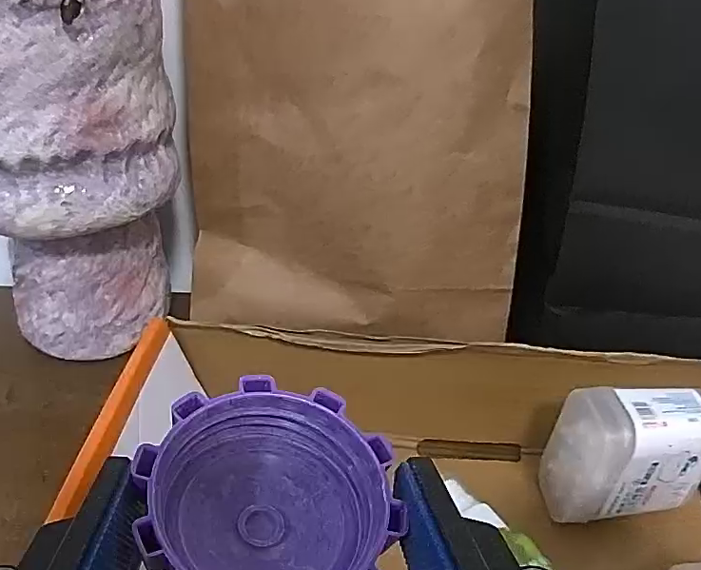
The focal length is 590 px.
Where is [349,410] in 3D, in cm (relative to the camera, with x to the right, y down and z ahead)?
(0.0, 6.3, 29.1)

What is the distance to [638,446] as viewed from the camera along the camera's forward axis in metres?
0.228

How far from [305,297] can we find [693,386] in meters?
0.236

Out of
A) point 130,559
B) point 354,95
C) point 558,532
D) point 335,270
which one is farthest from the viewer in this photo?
point 335,270

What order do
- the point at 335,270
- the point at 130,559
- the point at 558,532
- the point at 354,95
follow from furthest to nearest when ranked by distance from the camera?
the point at 335,270 > the point at 354,95 > the point at 558,532 > the point at 130,559

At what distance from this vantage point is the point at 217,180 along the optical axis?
34.6cm

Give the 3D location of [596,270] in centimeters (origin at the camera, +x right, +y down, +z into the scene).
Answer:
(14.0, -0.9, 31.1)

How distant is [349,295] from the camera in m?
0.354

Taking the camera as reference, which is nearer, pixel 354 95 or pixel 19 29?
pixel 19 29

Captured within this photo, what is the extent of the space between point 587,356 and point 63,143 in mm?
275

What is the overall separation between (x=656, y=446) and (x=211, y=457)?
0.683 ft

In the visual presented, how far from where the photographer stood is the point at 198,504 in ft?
0.341

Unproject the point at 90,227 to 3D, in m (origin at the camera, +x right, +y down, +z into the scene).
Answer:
(-0.133, -0.031, 0.282)

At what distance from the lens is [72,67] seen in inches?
9.56

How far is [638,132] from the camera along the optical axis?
0.276 metres

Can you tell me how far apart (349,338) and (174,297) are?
17.6 cm

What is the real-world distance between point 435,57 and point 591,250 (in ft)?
0.440

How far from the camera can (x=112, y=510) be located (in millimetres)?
88

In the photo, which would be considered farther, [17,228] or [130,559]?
[17,228]

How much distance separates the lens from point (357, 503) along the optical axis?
10.6 centimetres

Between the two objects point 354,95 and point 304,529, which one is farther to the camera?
point 354,95

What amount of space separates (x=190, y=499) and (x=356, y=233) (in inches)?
9.83

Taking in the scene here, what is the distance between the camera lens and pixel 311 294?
14.06 inches
